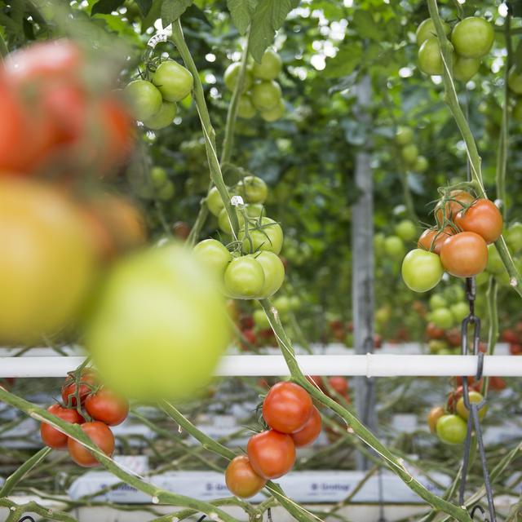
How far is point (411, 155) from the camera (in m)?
2.102
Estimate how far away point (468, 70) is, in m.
0.978
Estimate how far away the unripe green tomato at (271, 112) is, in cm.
126.1
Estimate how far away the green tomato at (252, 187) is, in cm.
106.2
